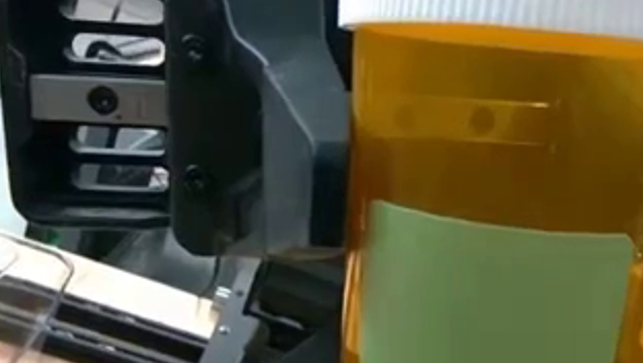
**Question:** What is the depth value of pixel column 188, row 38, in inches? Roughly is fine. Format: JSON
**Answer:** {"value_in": 5}

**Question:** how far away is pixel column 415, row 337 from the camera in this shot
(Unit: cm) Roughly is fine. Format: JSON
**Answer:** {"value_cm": 7}

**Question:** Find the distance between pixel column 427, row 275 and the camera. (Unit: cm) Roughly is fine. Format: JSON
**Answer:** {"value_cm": 7}

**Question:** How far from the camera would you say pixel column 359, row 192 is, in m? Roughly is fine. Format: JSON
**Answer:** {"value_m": 0.08}

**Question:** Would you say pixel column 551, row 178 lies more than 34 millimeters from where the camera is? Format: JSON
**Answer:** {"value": true}

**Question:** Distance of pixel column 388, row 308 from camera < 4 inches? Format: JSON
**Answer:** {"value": true}

